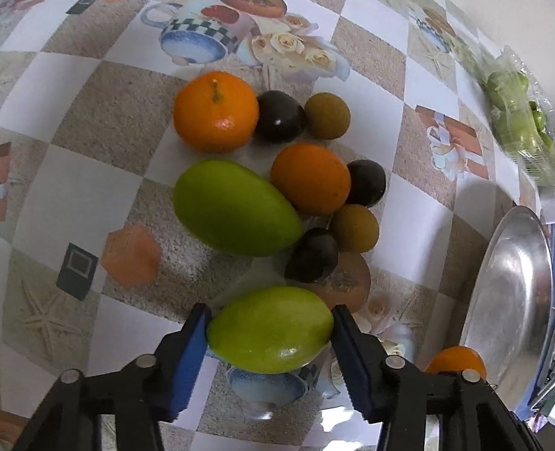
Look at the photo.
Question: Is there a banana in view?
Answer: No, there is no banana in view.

Question: Tell me the distance from the viewpoint to the spot at pixel 116,67. Measure in mm.
Answer: 119mm

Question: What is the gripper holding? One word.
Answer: Mango

Question: What depth would a depth sensor at the camera report for the green mango seen at 269,328 (mm)?
Answer: 98mm

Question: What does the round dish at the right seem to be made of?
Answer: It seems to be made of shiny metal.

